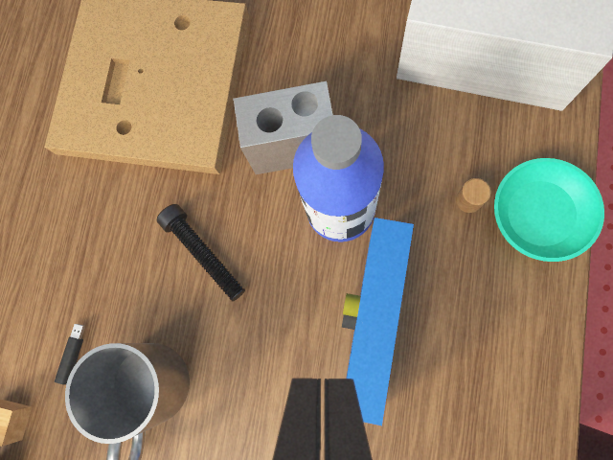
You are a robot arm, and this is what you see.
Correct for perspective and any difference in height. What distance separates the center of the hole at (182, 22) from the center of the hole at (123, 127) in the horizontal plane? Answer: 116 mm.
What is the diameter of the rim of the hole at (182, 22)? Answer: 16 mm.
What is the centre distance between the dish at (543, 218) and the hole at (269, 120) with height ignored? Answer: 240 mm.
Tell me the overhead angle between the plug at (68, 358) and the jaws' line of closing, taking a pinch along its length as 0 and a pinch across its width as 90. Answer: 76 deg.
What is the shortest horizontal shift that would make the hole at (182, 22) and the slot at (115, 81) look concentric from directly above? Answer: 85 mm.
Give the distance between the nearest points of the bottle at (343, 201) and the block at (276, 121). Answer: 14 mm.
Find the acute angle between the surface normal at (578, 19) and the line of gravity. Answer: 0 deg.
